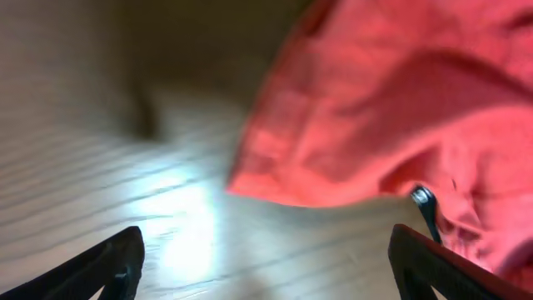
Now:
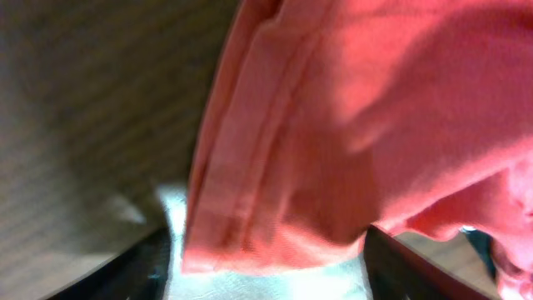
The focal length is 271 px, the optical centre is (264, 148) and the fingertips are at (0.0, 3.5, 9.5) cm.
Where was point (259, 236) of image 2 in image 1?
[283, 174]
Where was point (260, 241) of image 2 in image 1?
[282, 177]
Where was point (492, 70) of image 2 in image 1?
[434, 90]
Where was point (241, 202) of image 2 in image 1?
[276, 149]
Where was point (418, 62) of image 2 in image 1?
[392, 79]
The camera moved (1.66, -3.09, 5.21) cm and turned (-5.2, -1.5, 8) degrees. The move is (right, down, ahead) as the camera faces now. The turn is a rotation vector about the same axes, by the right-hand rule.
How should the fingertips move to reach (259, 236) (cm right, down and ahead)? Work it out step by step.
Match in image 1: (283, 174)
Lens distortion: small
With the camera's turn undone = (283, 174) rotated by (5.2, 1.5, -8) degrees = (292, 146)
Shift in y = 146 - 236 = -90 px
Pixels from centre = 146 - 148 = -2 px
Depth = (focal length · move down - pixels from centre · move ahead) / shift = (271 · (-3.09) - (-2) · 5.21) / (-90) = (-837.39 - (-10.42)) / (-90) = -826.97 / (-90) = 9.2 cm
Right of the camera = (x - centre x) · depth / focal length = (259 - 264) · 9.2 / 271 = -0.2 cm
Down from the camera = (y - centre y) · depth / focal length = (236 - 148) · 9.2 / 271 = 3.0 cm
Offset = (right, down, depth) - fingertips = (-0.2, 3.0, 9.2) - (0.0, 3.5, 9.5) = (-0.2, -0.5, -0.3) cm
Between the fingers? yes
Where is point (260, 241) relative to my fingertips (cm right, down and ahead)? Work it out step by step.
Match in image 1: (282, 177)
Lens distortion: small
With the camera's turn undone = (282, 177) rotated by (5.2, 1.5, -8) degrees = (291, 149)
Shift in y = 149 - 241 = -92 px
Pixels from centre = 149 - 148 = 1 px
Depth = (focal length · move down - pixels from centre · move ahead) / shift = (271 · (-3.09) - 1 · 5.21) / (-92) = (-837.39 - 5.21) / (-92) = -842.6 / (-92) = 9.2 cm
Right of the camera = (x - centre x) · depth / focal length = (260 - 264) · 9.2 / 271 = -0.1 cm
Down from the camera = (y - centre y) · depth / focal length = (241 - 148) · 9.2 / 271 = 3.2 cm
Offset = (right, down, depth) - fingertips = (-0.1, 3.2, 9.2) - (0.0, 3.5, 9.5) = (-0.1, -0.3, -0.3) cm
Between the fingers? yes
